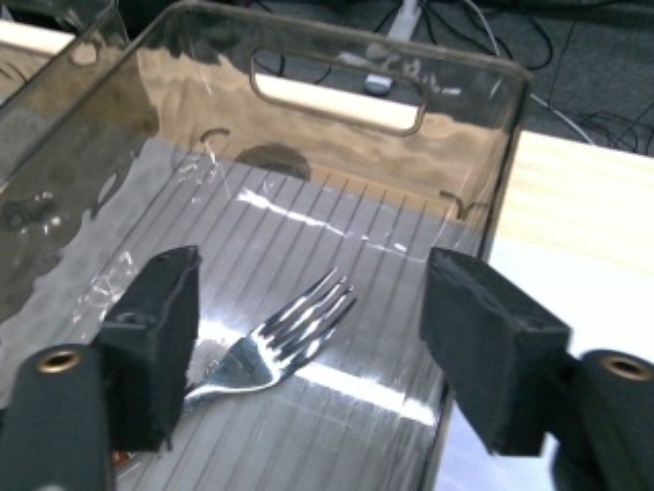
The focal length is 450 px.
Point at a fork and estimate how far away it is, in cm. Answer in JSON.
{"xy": [274, 348], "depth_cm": 18.5}
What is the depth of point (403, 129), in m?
0.207
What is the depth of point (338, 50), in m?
0.185
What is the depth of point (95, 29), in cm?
19.7
